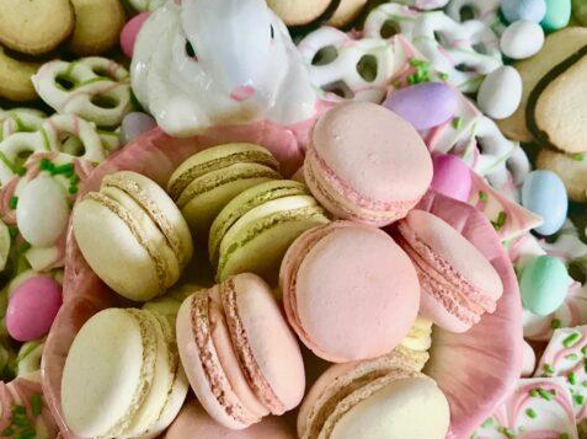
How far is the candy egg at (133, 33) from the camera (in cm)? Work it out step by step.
Endpoints: (145, 11), (126, 57)
Real size: about 2.0 cm
Size in the image = sqrt((145 - 126)^2 + (57 - 11)^2) = 50 px
Focal length: about 700 px
Distance = focal length * real size / size in the image = 700 * 2.0 / 50 = 28.0 cm
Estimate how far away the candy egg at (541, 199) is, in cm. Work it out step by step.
Endpoints: (545, 170), (545, 236)
Real size: about 2.5 cm
Size in the image = 236 - 170 = 66 px
Distance = focal length * real size / size in the image = 700 * 2.5 / 66 = 26.5 cm
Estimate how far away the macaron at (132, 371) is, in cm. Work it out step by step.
Endpoints: (123, 307), (123, 438)
Real size: about 4.0 cm
Size in the image = 438 - 307 = 131 px
Distance = focal length * real size / size in the image = 700 * 4.0 / 131 = 21.4 cm
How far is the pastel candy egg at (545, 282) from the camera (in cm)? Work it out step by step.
Endpoints: (545, 254), (545, 317)
Real size: about 2.2 cm
Size in the image = 317 - 254 = 63 px
Distance = focal length * real size / size in the image = 700 * 2.2 / 63 = 24.4 cm
